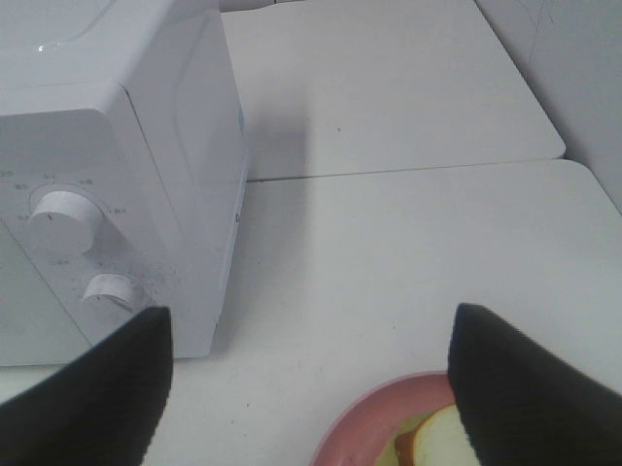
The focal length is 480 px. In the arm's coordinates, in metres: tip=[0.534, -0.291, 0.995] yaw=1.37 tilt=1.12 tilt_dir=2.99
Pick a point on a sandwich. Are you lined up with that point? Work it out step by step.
Sandwich: pixel (439, 444)
Going straight down, the gripper lands: below the picture
Offset right in the picture ≈ 0.067 m
Offset up in the picture ≈ 0.043 m
Picture right, in the arm's axes = (cos(yaw), sin(yaw)) = (cos(1.37), sin(1.37)) = (0.199, 0.980)
Picture up, in the arm's axes = (-sin(yaw), cos(yaw)) = (-0.980, 0.199)
Move = offset right × picture right + offset up × picture up = 0.067 × (0.199, 0.980) + 0.043 × (-0.980, 0.199) = (-0.029, 0.074) m
Target = tip + move = (0.534, -0.291) + (-0.029, 0.074) = (0.505, -0.217) m
Length of the move = √((-0.029)² + 0.074²) = 0.079 m
Lined up (within 0.02 m)? 0.079 ≥ 0.02, so no
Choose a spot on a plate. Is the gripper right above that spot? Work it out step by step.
Plate: pixel (369, 413)
Going straight down, the gripper lands: below the picture
Offset right in the picture ≈ 0.027 m
Offset up in the picture ≈ 0.078 m
Picture right, in the arm's axes = (cos(yaw), sin(yaw)) = (cos(1.37), sin(1.37)) = (0.199, 0.980)
Picture up, in the arm's axes = (-sin(yaw), cos(yaw)) = (-0.980, 0.199)
Move = offset right × picture right + offset up × picture up = 0.027 × (0.199, 0.980) + 0.078 × (-0.980, 0.199) = (-0.071, 0.042) m
Target = tip + move = (0.534, -0.291) + (-0.071, 0.042) = (0.463, -0.249) m
Length of the move = √((-0.071)² + 0.042²) = 0.082 m
Lined up (within 0.02 m)? 0.082 ≥ 0.02, so no
